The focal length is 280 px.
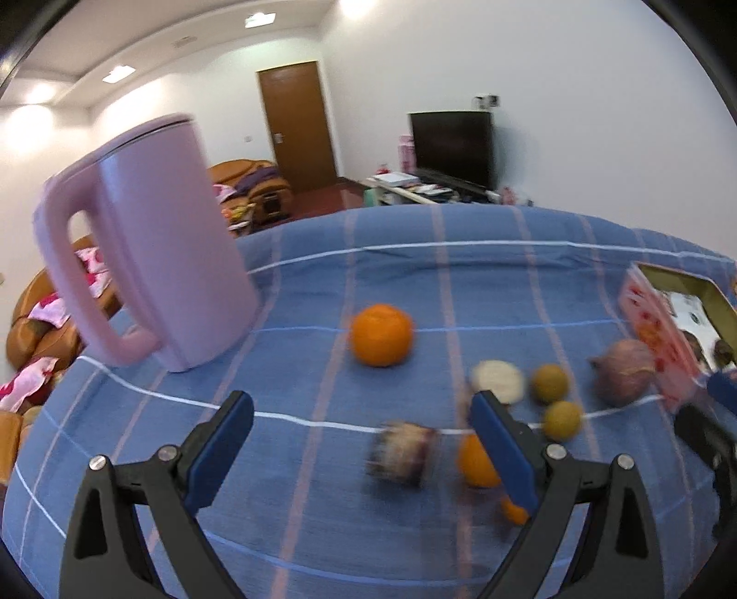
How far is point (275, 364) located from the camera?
216mm

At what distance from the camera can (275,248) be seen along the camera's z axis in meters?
0.305

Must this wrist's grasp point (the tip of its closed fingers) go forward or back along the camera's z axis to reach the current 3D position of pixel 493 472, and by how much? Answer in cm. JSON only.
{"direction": "back", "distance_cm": 2.3}

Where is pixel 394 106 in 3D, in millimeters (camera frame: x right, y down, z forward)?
(305, -1826, 1960)

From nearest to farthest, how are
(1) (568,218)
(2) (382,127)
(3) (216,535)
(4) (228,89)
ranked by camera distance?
(3) (216,535) → (1) (568,218) → (2) (382,127) → (4) (228,89)

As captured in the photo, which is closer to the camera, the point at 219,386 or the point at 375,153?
the point at 219,386

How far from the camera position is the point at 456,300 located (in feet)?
0.791

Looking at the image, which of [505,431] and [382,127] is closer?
[505,431]

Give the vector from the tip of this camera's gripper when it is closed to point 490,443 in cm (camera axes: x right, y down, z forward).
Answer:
(4.7, 1.2, -4.3)

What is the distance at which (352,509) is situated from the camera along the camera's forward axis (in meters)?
0.123

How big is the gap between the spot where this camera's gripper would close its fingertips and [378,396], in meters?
0.055

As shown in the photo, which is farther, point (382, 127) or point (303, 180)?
point (303, 180)

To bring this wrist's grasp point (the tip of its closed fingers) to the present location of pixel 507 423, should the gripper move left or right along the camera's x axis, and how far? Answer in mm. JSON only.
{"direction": "right", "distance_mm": 51}

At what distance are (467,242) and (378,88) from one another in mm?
2741

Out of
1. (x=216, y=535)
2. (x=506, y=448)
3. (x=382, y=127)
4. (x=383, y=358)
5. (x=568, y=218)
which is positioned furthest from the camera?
(x=382, y=127)

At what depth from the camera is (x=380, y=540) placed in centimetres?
10.8

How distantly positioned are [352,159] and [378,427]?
3.797 metres

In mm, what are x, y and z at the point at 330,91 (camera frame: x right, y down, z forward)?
(-409, -3136, 3027)

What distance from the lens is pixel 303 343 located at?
0.759 feet

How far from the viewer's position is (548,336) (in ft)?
0.639

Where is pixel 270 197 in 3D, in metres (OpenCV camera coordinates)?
(-0.971, -1.272, 2.754)

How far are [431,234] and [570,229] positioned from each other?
0.518ft

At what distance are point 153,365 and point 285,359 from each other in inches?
6.17

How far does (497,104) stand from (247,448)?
1.731 metres

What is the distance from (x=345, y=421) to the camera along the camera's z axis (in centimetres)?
16.8

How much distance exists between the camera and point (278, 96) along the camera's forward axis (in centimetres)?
293.8

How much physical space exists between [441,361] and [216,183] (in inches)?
142.38
